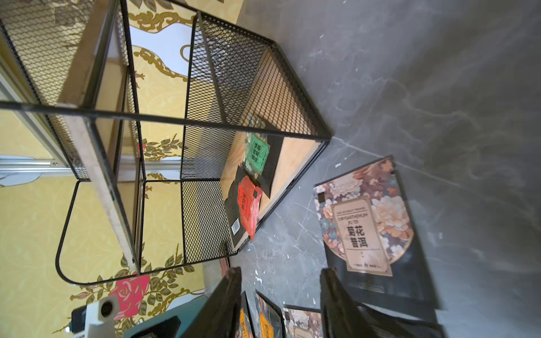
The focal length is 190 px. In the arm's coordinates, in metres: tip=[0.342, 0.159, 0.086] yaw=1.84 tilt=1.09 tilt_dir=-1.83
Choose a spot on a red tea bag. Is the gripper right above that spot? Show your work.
Red tea bag: at (248, 198)
Where the gripper would land: (372, 246)
Error right in the image ≈ -0.177 m
Error up in the image ≈ 0.010 m
Image right, in the arm's axes = (cos(yaw), sin(yaw)) = (cos(1.84), sin(1.84)) = (-0.266, 0.964)
Image up, in the arm's axes = (-sin(yaw), cos(yaw)) = (-0.964, -0.266)
Move = error right × image right + error up × image up = -0.177 × (-0.266, 0.964) + 0.010 × (-0.964, -0.266) = (0.037, -0.173) m
New position = tip + move = (0.342, 0.159) + (0.037, -0.173) = (0.379, -0.014) m
Length of the move = √(0.037² + (-0.173)²) = 0.177 m
Lined up (within 0.02 m)? 0.177 ≥ 0.02, so no
